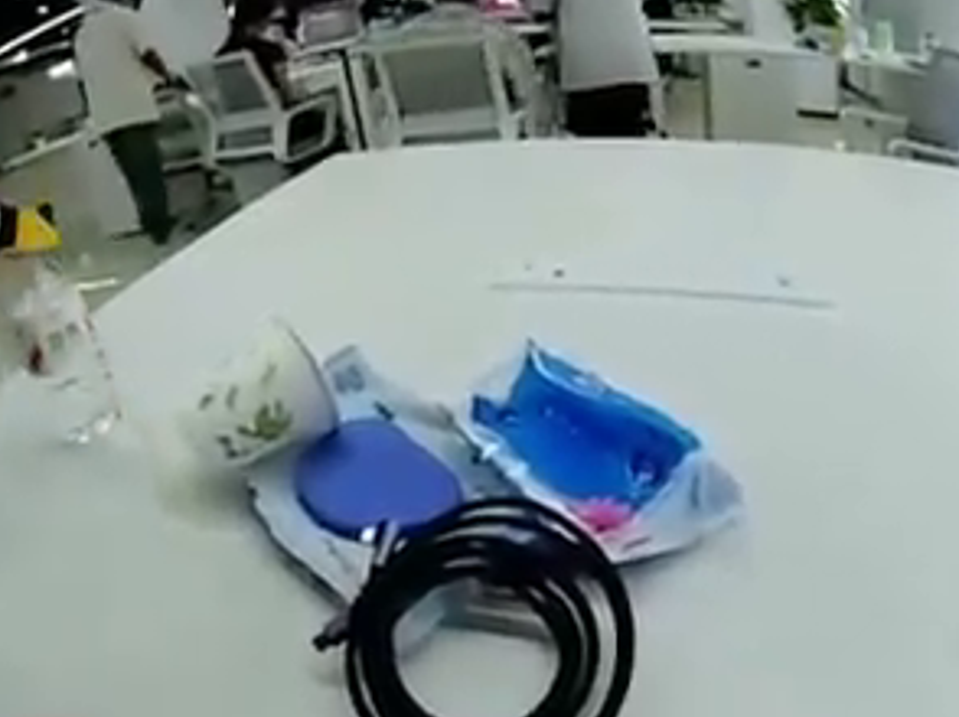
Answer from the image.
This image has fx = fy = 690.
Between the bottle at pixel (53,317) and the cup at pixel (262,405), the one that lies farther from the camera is the bottle.
